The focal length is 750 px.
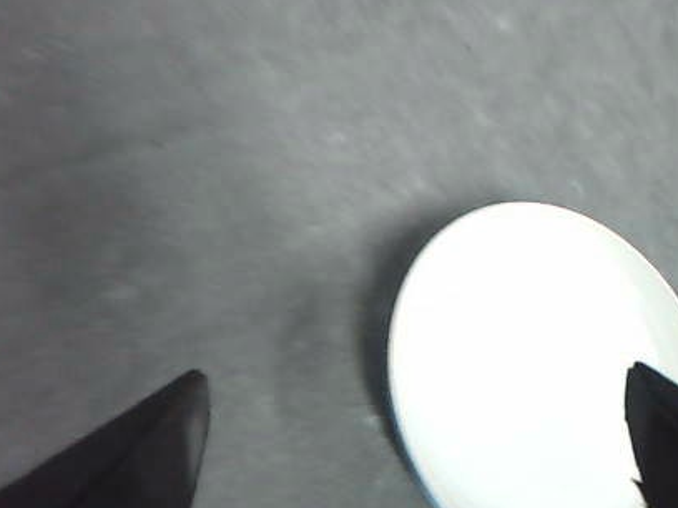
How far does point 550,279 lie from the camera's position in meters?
0.460

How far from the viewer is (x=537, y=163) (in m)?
0.501

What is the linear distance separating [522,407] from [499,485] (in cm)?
4.6

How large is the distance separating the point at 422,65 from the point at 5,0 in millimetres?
260

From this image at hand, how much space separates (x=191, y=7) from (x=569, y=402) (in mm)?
341

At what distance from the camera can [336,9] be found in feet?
1.699

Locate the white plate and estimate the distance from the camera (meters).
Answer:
(549, 389), 0.432 meters

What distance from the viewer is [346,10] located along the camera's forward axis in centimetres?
51.9

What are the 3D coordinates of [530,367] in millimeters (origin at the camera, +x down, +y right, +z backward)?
(66, 111, -435)

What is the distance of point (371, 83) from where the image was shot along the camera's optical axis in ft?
1.634

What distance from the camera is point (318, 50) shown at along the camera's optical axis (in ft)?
1.640

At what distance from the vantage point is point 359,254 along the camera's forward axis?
447 mm

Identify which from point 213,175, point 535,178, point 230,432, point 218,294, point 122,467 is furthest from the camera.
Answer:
point 535,178

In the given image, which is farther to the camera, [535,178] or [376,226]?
[535,178]

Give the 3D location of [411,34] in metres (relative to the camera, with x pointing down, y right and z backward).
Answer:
(-0.156, 0.050, -0.522)

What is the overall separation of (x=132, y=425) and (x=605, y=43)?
0.542 metres

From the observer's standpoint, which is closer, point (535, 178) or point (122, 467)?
point (122, 467)

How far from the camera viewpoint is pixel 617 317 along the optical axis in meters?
0.458
